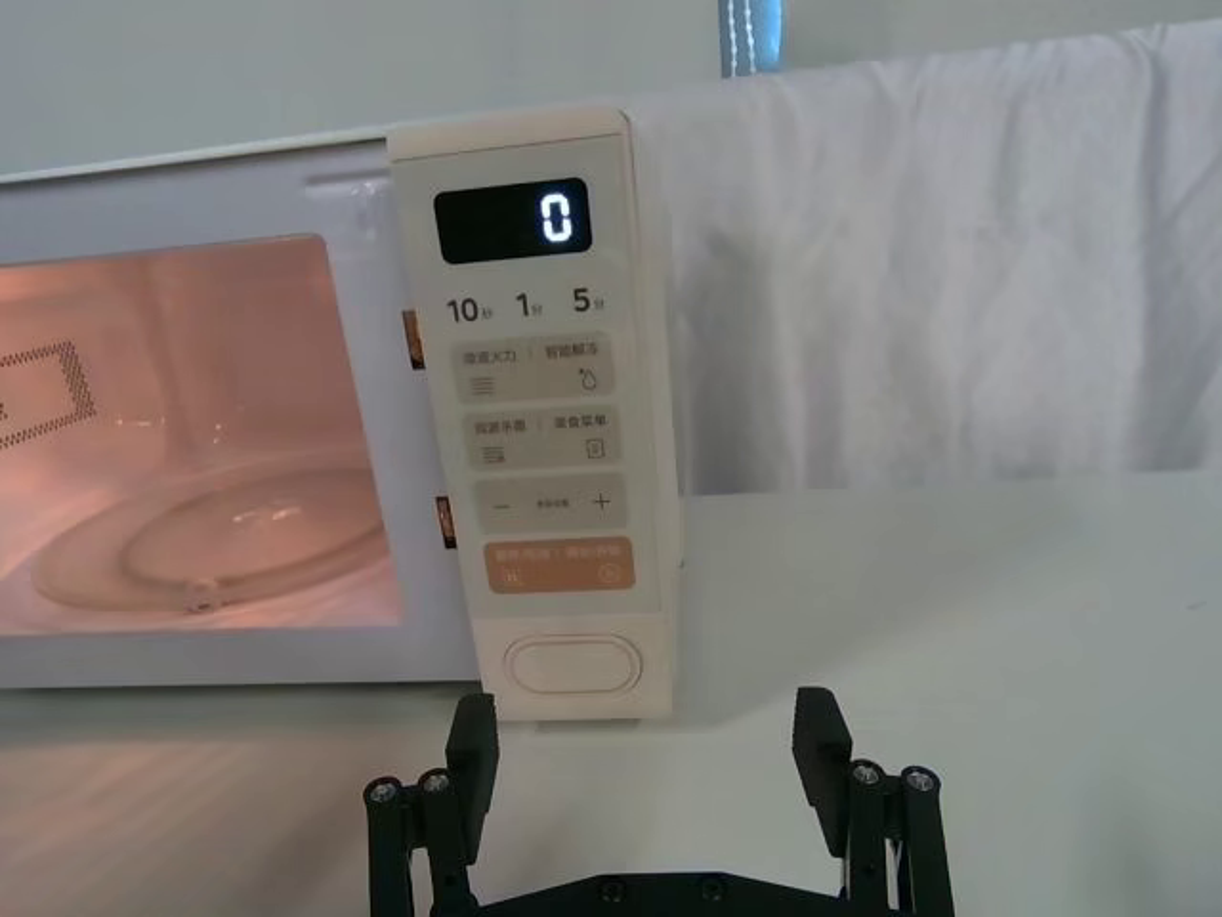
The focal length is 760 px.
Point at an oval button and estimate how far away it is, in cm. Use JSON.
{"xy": [583, 663], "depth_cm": 31.2}
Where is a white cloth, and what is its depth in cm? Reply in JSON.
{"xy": [948, 262], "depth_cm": 58.6}
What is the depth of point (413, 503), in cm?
29.6
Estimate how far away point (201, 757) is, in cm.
34.2
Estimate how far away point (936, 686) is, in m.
0.342
